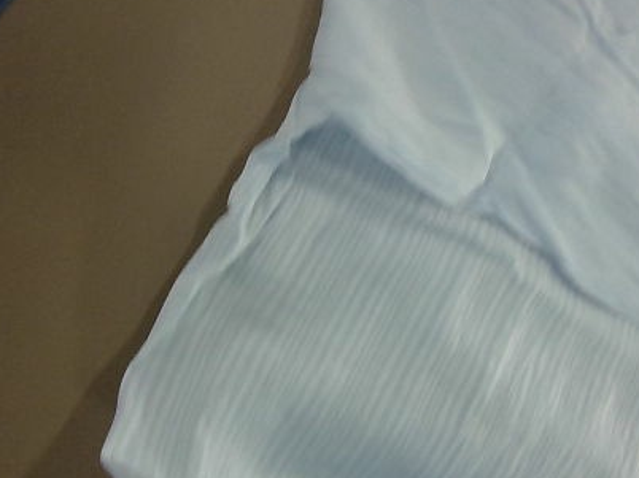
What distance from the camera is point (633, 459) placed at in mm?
376

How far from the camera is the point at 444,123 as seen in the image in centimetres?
36.5

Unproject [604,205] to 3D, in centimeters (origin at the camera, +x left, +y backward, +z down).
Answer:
(-15.3, -38.7, -1.8)

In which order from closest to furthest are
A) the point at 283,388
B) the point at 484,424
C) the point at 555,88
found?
1. the point at 283,388
2. the point at 484,424
3. the point at 555,88

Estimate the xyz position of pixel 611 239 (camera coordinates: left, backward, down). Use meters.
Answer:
(-0.157, -0.387, 0.000)

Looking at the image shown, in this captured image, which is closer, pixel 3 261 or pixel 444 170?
pixel 3 261

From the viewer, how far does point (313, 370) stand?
1.109 feet

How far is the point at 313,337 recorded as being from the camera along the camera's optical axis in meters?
0.339

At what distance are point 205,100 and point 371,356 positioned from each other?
0.456ft

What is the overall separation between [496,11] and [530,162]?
0.265 feet

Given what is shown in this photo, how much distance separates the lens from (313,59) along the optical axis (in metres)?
0.353

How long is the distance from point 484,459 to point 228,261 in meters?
0.157

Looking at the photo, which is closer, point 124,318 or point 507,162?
point 124,318

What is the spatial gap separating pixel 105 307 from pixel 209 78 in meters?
0.111

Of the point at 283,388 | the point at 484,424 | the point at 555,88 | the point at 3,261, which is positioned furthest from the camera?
the point at 555,88

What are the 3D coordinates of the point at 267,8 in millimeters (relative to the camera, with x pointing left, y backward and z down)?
(24, -351, -107)

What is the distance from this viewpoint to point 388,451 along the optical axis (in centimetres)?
34.3

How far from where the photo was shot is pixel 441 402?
352 millimetres

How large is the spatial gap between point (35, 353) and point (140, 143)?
98 mm

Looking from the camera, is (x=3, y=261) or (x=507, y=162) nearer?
(x=3, y=261)

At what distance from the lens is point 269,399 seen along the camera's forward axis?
33.2 centimetres

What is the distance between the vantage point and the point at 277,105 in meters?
0.347
